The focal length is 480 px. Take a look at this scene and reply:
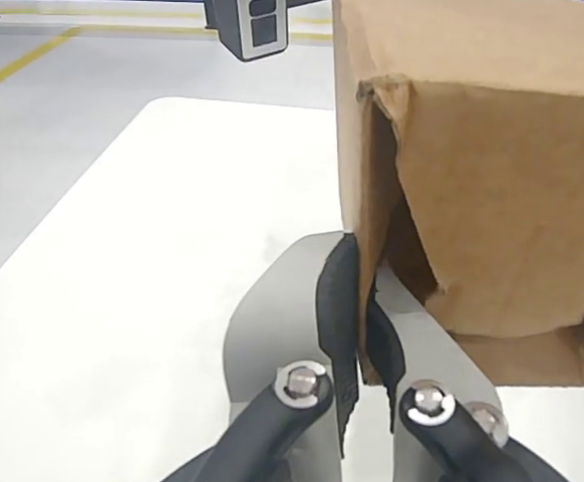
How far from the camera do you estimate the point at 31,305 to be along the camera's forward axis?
403 millimetres

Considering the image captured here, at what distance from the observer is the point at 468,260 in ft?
0.325

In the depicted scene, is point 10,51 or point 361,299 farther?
point 10,51

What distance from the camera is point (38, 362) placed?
35.8cm

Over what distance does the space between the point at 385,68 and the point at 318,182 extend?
0.462 meters

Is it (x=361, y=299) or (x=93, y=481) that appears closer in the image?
(x=361, y=299)

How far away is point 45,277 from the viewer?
16.89 inches

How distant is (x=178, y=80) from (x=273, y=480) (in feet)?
8.405

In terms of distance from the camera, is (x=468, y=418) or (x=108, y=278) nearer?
(x=468, y=418)

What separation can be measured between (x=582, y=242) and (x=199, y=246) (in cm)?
39.4

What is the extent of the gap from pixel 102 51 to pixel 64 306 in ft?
8.926

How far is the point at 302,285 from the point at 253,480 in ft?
0.131

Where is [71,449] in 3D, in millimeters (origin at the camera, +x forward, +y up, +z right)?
(304, -128, -135)

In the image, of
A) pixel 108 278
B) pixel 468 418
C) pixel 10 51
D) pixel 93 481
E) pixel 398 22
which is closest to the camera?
pixel 468 418

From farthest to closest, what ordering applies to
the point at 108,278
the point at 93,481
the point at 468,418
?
the point at 108,278 → the point at 93,481 → the point at 468,418

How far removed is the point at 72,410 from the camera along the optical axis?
0.326m

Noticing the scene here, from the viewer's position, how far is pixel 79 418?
32.1 cm

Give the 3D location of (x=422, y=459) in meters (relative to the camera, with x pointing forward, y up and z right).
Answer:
(0.075, -0.036, 0.021)

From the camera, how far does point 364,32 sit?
96mm

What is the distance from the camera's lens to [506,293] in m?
0.107

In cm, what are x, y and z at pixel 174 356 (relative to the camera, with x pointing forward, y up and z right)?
(35.8, -8.4, -8.5)

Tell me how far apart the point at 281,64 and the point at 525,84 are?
2666mm

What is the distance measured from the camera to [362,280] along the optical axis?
0.350 feet
